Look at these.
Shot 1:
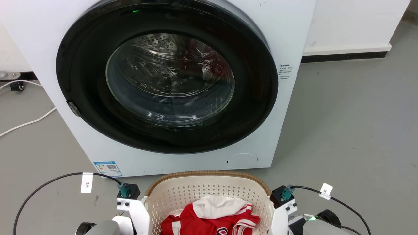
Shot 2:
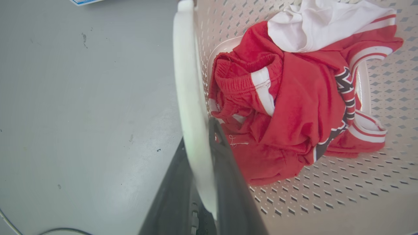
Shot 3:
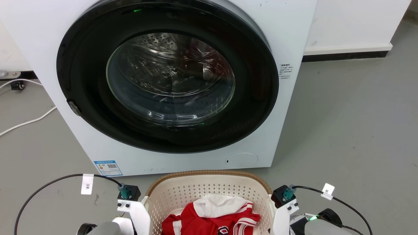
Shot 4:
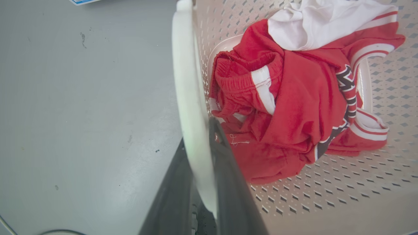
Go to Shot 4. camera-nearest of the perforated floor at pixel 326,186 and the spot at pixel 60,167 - The perforated floor at pixel 326,186
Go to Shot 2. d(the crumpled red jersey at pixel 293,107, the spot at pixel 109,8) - 294 millimeters
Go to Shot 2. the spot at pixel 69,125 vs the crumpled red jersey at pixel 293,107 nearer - The crumpled red jersey at pixel 293,107
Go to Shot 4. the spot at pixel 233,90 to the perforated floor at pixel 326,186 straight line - 154 millimeters
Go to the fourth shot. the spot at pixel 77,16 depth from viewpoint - 239 millimeters
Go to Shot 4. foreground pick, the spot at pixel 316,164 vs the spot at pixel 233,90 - The spot at pixel 233,90
